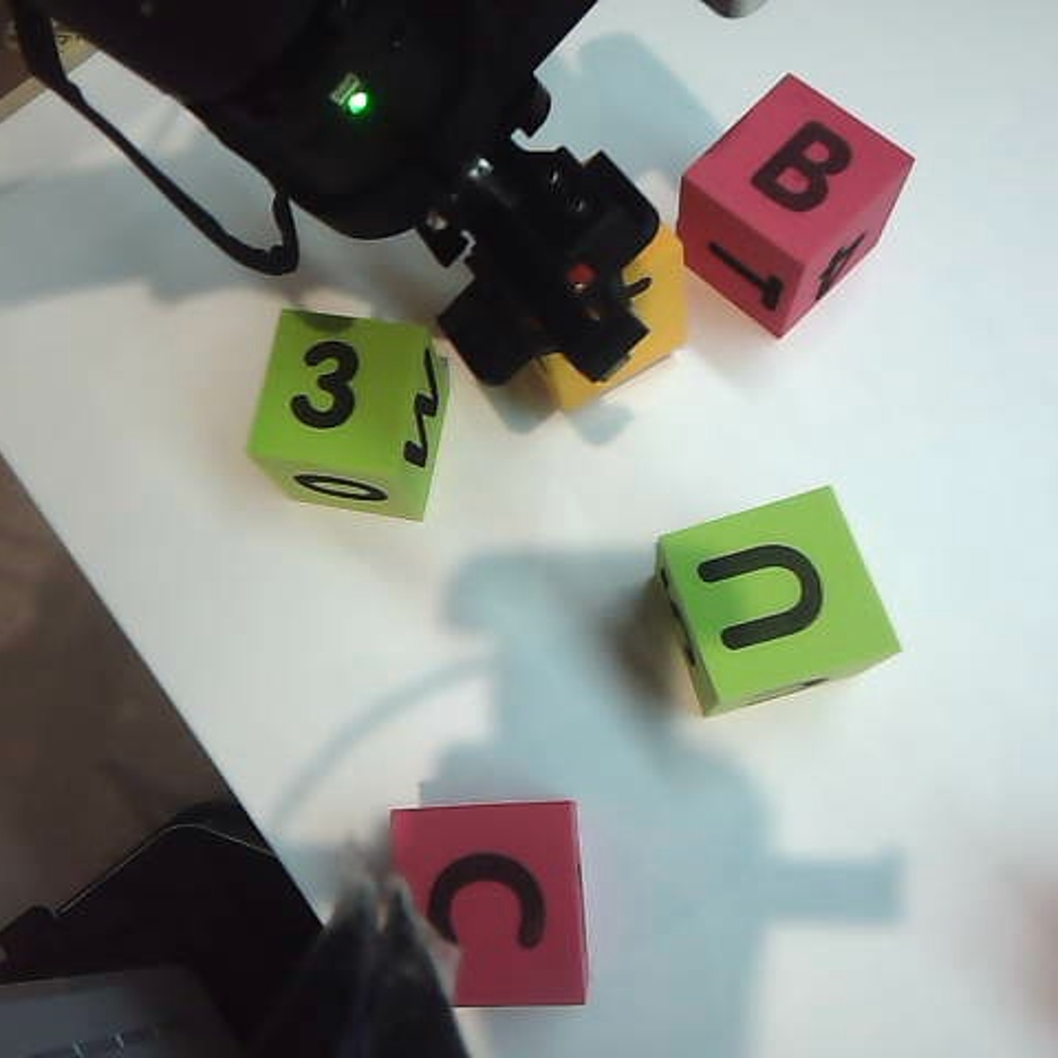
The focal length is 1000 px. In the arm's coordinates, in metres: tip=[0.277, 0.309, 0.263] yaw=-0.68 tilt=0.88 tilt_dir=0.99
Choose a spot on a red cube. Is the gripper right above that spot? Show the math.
Red cube: at (490, 871)
Where the gripper would land: (525, 879)
Gap right in the image: about -0.009 m
Gap up in the image: about 0.002 m
Image right, in the arm's axes = (cos(yaw), sin(yaw)) = (cos(-0.68), sin(-0.68)) = (0.778, -0.629)
Image up, in the arm's axes = (-sin(yaw), cos(yaw)) = (0.629, 0.778)
Move = gap right * image right + gap up * image up = -0.009 * (0.778, -0.629) + 0.002 * (0.629, 0.778) = (-0.006, 0.007) m
Target = tip + move = (0.277, 0.309) + (-0.006, 0.007) = (0.271, 0.316) m
Distance to move = sqrt((-0.006)^2 + 0.007^2) = 0.009 m
Lined up (within 0.02 m)? 0.009 < 0.02, so yes
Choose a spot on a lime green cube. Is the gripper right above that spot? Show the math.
Lime green cube: at (349, 424)
Where the gripper would land: (525, 879)
Gap right in the image: about -0.054 m
Gap up in the image: about 0.134 m
Image right, in the arm's axes = (cos(yaw), sin(yaw)) = (cos(-0.68), sin(-0.68)) = (0.778, -0.629)
Image up, in the arm's axes = (-sin(yaw), cos(yaw)) = (0.629, 0.778)
Move = gap right * image right + gap up * image up = -0.054 * (0.778, -0.629) + 0.134 * (0.629, 0.778) = (0.042, 0.138) m
Target = tip + move = (0.277, 0.309) + (0.042, 0.138) = (0.319, 0.447) m
Distance to move = sqrt(0.042^2 + 0.138^2) = 0.144 m
Lined up (within 0.02 m)? 0.144 >= 0.02, so no
